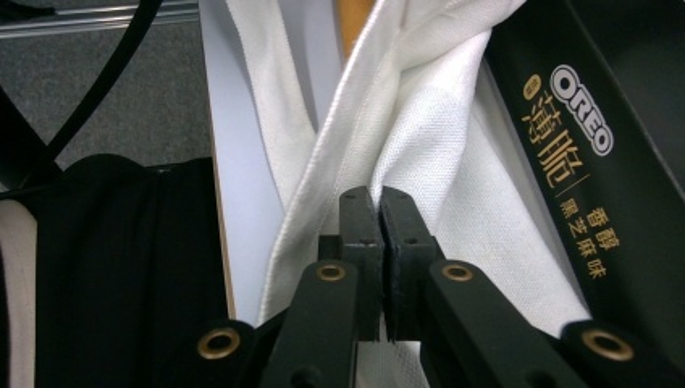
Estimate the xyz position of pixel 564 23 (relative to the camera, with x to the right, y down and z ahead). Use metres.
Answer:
(0.086, -0.066, 0.134)

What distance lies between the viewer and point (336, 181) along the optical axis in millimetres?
116

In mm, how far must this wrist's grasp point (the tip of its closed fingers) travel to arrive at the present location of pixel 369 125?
32

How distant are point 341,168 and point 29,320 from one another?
0.211 meters

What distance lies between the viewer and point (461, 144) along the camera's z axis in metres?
0.118

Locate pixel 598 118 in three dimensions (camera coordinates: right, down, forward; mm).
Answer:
(93, -27, 125)

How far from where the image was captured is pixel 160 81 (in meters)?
0.926

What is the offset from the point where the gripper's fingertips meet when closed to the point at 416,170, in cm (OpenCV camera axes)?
(1.6, -1.6, 0.3)

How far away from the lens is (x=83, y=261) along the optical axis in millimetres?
226

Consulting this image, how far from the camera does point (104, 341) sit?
205 mm

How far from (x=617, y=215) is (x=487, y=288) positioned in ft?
0.291

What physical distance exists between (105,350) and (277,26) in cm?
20.5

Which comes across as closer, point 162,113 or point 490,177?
point 490,177

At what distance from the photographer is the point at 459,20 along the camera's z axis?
0.455 ft

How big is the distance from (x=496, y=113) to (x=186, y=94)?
91.4 centimetres

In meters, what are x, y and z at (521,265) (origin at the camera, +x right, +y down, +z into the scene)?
(0.068, 0.027, 0.132)

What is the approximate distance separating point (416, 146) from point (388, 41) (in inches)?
1.39

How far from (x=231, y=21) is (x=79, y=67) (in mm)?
1000

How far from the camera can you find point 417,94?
121 mm

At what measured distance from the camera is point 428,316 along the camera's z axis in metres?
0.075

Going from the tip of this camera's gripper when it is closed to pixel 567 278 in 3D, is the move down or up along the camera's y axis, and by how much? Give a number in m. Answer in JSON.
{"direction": "down", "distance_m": 0.026}

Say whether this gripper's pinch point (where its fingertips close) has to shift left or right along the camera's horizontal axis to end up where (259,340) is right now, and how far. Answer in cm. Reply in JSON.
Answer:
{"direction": "left", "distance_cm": 2.3}

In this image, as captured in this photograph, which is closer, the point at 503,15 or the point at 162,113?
the point at 503,15

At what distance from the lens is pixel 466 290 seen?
67mm

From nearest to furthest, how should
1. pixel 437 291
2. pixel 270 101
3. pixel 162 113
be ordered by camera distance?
pixel 437 291
pixel 270 101
pixel 162 113

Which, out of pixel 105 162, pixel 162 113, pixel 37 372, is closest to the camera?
pixel 37 372

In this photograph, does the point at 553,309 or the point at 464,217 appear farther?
the point at 464,217
